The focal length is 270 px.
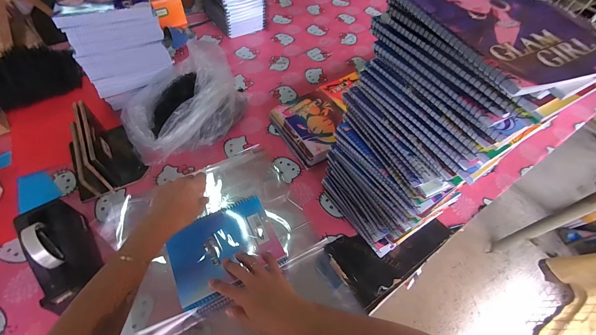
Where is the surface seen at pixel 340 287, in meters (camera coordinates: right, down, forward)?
(0.087, 0.246, 0.548)

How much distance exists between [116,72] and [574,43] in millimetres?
879

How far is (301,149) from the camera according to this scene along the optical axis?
2.281 feet

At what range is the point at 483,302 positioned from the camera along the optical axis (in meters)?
1.402

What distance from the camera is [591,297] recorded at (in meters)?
1.229

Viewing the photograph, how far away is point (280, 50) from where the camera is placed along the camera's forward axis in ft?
3.361

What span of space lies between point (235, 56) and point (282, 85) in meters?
0.235

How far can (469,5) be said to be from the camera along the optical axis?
279mm

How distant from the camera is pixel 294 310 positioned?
1.357 ft

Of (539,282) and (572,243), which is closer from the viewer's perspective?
(539,282)

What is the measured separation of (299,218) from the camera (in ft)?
2.085

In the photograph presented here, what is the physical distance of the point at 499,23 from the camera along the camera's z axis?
10.39 inches

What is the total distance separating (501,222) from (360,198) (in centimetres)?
172.5

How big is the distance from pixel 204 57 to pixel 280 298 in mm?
609

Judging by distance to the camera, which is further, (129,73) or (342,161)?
(129,73)

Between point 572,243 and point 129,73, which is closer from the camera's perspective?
point 129,73

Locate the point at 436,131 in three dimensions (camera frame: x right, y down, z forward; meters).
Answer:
(0.171, -0.044, 0.327)

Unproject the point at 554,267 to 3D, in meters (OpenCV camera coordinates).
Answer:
(1.299, 0.509, 1.349)

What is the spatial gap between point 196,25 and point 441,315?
178.4cm

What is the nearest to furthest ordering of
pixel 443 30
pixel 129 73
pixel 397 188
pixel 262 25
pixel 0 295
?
1. pixel 443 30
2. pixel 397 188
3. pixel 0 295
4. pixel 129 73
5. pixel 262 25

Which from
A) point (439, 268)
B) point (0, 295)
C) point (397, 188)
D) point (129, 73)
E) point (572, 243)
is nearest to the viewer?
point (397, 188)

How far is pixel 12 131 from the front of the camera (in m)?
0.723

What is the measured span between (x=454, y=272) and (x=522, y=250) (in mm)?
463
